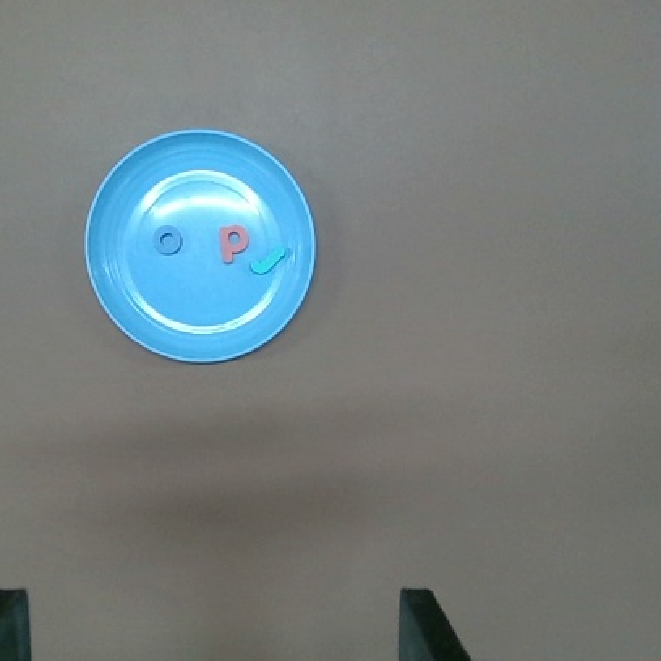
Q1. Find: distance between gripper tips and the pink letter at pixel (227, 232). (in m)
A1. 0.431 m

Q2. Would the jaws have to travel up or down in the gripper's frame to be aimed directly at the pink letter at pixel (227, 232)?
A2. up

